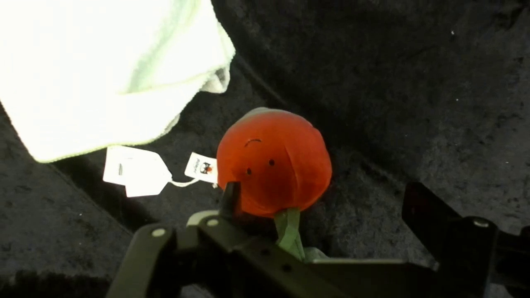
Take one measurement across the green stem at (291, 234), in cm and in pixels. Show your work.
Real size ≈ 1.4 cm
Edge pixels: (278, 236), (299, 233)
Apparent size = √((299 - 278)² + (236 - 233)²) = 21 px
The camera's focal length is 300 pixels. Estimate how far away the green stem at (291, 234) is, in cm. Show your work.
Depth = focal length · real size / apparent size = 300 · 1.4 / 21 = 20.0 cm
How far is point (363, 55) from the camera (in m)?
0.235
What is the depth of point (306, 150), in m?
0.192
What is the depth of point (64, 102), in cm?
18.4
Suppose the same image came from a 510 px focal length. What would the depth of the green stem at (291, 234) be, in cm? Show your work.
Depth = focal length · real size / apparent size = 510 · 1.4 / 21 = 34.0 cm
